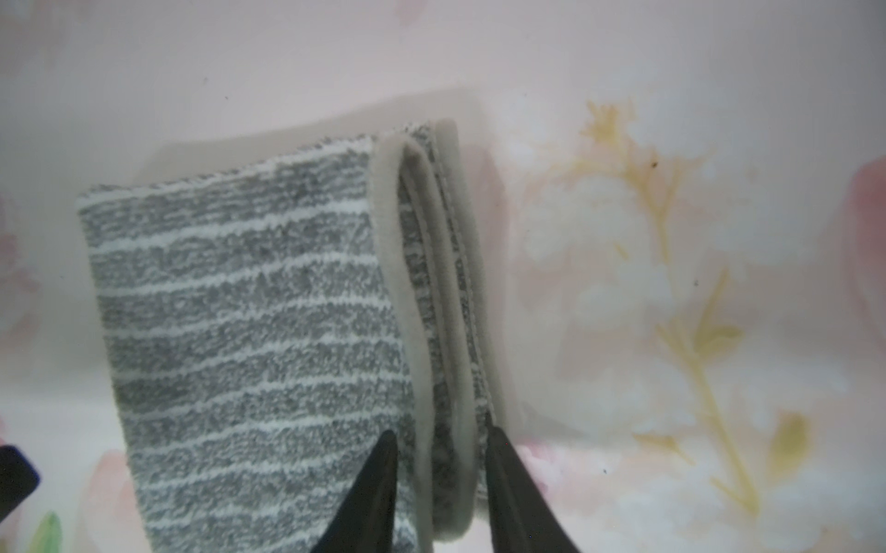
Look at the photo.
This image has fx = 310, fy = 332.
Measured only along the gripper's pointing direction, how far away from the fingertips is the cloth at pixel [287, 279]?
0.9 in
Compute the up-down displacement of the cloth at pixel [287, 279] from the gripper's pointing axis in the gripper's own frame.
1.7 in up
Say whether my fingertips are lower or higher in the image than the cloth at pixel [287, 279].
lower
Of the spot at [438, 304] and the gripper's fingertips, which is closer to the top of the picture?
the spot at [438, 304]
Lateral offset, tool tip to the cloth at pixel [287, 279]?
1.9 in left
